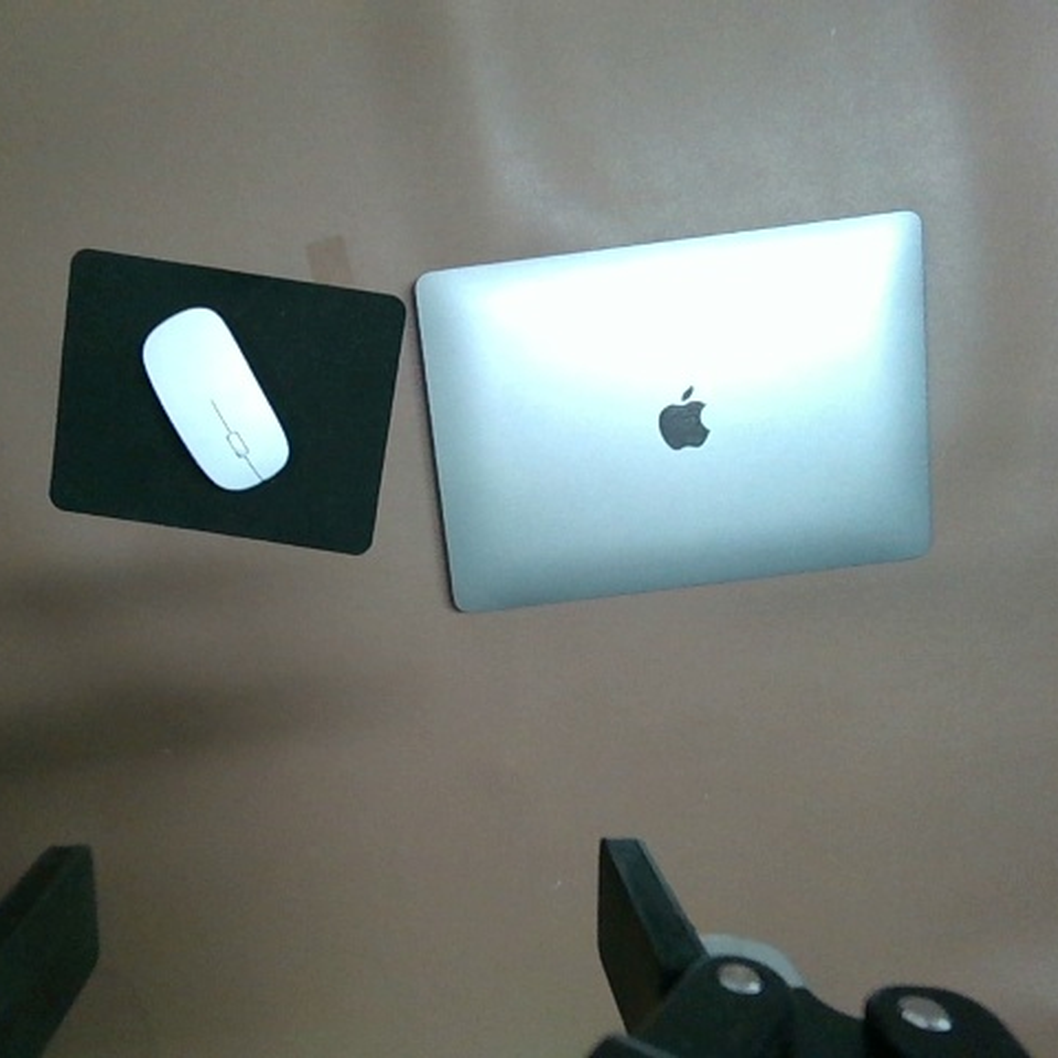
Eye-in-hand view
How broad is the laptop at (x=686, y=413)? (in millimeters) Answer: approximately 209 mm
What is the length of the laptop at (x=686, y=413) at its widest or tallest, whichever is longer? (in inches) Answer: approximately 11.9 in
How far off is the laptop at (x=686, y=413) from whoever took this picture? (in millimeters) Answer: approximately 522 mm
